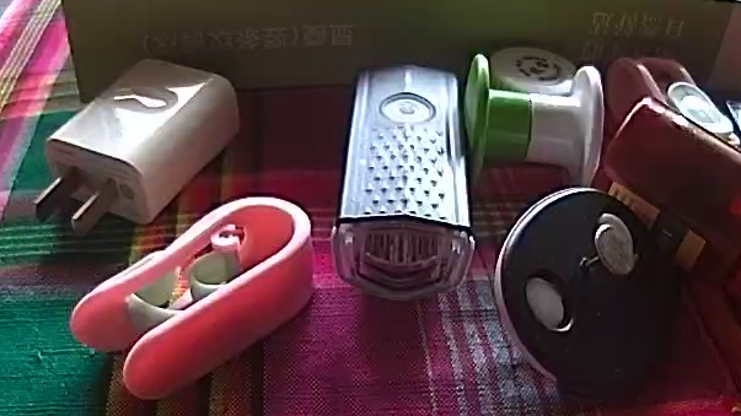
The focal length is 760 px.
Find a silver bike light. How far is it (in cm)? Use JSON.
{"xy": [406, 178], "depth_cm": 15.6}
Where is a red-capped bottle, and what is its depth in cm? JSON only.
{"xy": [725, 196], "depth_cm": 14.7}
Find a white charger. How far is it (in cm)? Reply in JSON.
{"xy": [141, 135], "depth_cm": 17.1}
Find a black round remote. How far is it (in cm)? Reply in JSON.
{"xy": [584, 288], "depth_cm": 14.1}
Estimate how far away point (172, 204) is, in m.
0.18
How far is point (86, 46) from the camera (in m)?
0.20
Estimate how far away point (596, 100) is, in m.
0.16
